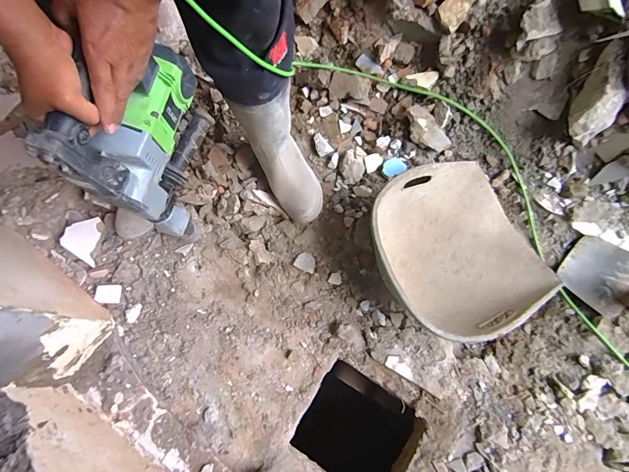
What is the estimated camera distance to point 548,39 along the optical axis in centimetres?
82.8

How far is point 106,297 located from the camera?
2.732ft

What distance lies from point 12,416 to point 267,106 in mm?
690

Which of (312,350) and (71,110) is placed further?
(312,350)

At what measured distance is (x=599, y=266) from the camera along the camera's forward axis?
0.901 meters

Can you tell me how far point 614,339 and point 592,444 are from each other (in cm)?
23.5

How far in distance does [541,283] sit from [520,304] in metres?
0.080

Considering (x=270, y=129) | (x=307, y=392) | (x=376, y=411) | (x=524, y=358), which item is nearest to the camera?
(x=270, y=129)

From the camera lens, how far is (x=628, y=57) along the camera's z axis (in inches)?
30.47

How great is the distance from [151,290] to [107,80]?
1.957 ft

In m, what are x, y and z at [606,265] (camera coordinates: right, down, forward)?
(0.684, 0.071, 0.896)

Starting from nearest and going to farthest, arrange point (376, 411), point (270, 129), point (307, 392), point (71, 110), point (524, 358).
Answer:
point (71, 110), point (270, 129), point (307, 392), point (524, 358), point (376, 411)

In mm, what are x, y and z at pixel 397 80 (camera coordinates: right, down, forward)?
(217, -411, 976)

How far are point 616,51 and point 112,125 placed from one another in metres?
0.964

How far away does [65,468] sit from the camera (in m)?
0.541

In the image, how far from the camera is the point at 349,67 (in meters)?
1.017

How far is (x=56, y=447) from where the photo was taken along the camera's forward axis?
0.564 metres

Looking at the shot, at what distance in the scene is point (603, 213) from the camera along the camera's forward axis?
0.910 metres

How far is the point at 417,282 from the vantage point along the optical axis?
879 millimetres

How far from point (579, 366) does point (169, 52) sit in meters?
1.057

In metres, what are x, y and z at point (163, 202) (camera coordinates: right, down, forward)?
(-0.264, -0.059, 0.616)

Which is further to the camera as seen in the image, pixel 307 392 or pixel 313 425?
pixel 313 425

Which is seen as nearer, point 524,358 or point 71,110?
point 71,110
